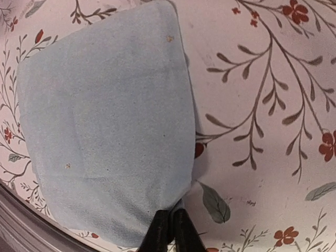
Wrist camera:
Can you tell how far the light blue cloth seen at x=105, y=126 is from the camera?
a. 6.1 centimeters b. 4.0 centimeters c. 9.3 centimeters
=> c
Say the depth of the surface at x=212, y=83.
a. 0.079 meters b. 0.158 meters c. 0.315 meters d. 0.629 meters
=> a
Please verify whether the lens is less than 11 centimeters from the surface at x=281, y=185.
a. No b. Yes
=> b
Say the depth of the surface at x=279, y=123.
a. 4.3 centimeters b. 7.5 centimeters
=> b
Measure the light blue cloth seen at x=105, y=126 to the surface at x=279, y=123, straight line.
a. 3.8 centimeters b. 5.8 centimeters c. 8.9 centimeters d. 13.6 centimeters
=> c
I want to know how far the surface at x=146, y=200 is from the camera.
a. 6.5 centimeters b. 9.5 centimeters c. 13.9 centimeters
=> b
